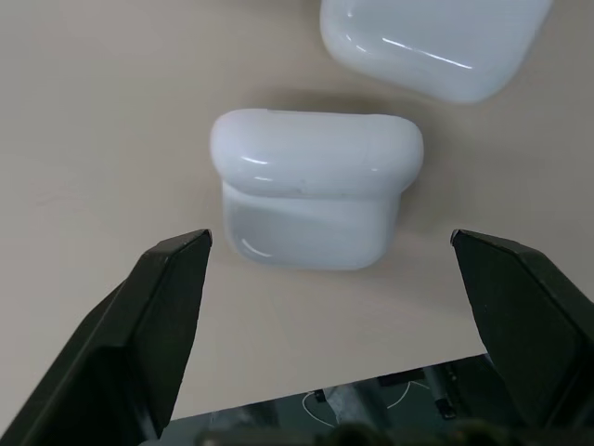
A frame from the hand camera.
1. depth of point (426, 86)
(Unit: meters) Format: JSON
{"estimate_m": 0.081}
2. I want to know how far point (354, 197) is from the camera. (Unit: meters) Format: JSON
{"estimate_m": 0.088}
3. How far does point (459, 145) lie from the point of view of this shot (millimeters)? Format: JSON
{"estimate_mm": 95}
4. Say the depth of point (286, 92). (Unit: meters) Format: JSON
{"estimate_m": 0.091}
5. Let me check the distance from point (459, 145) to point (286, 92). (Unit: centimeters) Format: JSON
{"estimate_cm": 4.7}
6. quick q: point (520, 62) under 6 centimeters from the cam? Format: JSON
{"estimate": false}
